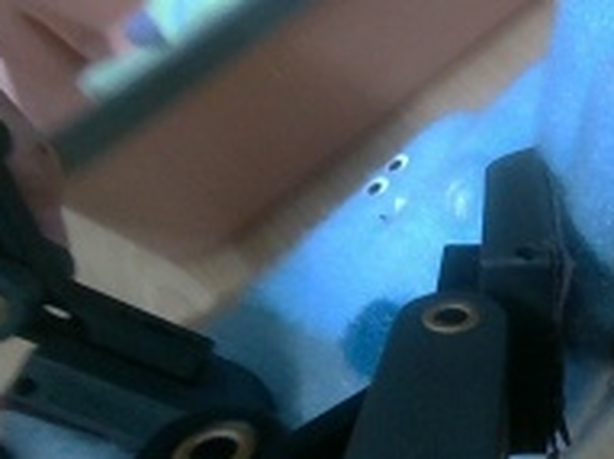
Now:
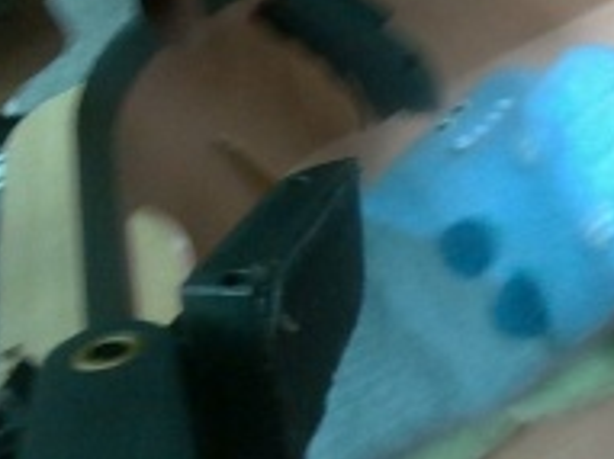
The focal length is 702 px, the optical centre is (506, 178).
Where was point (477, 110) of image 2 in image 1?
moved
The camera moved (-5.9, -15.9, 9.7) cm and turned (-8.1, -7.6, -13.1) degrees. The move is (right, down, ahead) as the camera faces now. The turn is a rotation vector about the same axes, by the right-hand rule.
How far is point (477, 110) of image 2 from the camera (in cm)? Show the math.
In image 1: it moved, so can't triangulate
Depth ≈ 18.2 cm
